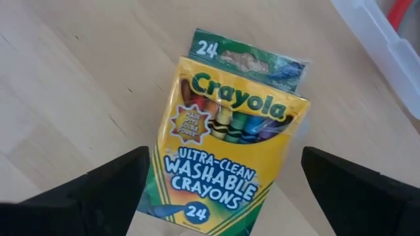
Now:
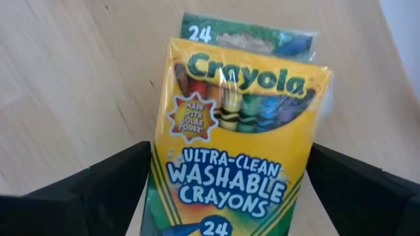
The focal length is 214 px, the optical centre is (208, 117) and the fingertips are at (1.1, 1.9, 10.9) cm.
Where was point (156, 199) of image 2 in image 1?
[153, 184]
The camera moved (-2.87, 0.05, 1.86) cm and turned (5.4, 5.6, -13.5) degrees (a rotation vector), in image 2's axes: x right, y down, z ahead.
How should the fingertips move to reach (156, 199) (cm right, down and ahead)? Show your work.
Match in image 1: (153, 184)
Lens distortion: small
Without the rotation = (153, 184) rotated by (-5.4, -5.6, 13.5) degrees = (110, 191)
Shift in x = 110 - 156 = -46 px
Pixels from centre = 110 - 208 = -98 px
Depth = (focal length * move right - pixels from centre * move ahead) / shift = (214 * (-2.87) - (-98) * 1.86) / (-46) = (-614.18 - (-182.28)) / (-46) = -431.9 / (-46) = 9.4 cm
Right of the camera = (x - centre x) * depth / focal length = (156 - 208) * 9.4 / 214 = -2.3 cm
Down from the camera = (y - centre y) * depth / focal length = (199 - 117) * 9.4 / 214 = 3.6 cm
From the fingertips = (right, down, depth) - fingertips = (-2.3, 3.6, 9.4) - (1.1, 1.9, 10.9) = (-3.4, 1.7, -1.5) cm
Between the fingers? maybe
